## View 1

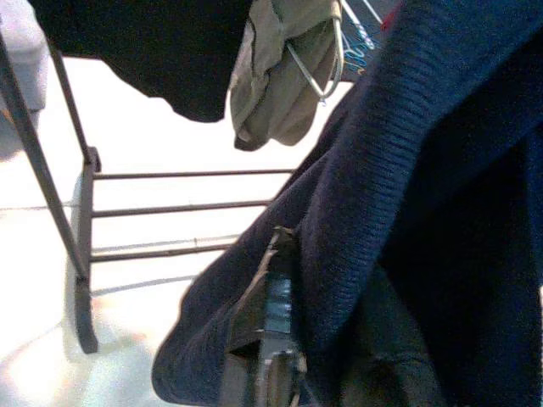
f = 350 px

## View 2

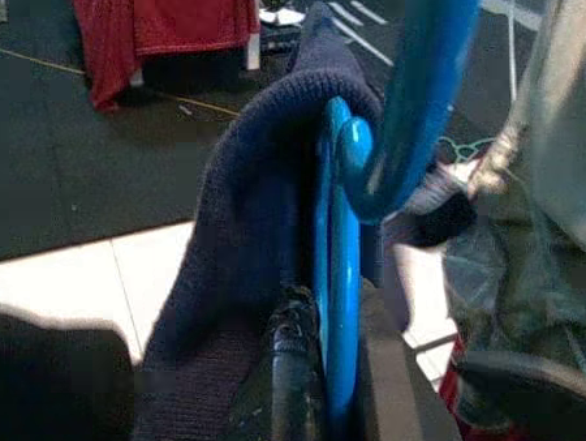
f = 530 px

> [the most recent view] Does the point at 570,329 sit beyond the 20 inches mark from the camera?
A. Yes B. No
B
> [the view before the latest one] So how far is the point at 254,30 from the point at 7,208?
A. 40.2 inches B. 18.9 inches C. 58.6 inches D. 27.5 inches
D
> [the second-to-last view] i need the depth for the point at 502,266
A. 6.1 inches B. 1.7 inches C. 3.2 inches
C
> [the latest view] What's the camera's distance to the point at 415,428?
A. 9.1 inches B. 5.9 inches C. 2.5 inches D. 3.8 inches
C
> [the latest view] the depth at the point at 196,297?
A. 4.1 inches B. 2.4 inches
A
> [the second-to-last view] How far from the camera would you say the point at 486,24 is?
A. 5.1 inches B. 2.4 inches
B
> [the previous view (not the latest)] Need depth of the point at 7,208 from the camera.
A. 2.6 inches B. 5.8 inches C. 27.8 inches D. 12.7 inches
C
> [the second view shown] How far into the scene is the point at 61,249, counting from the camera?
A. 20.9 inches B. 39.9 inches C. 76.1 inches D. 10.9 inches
B
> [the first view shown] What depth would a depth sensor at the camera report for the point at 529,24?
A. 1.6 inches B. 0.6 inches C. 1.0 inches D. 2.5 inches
D
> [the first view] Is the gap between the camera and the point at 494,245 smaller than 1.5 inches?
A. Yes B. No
B
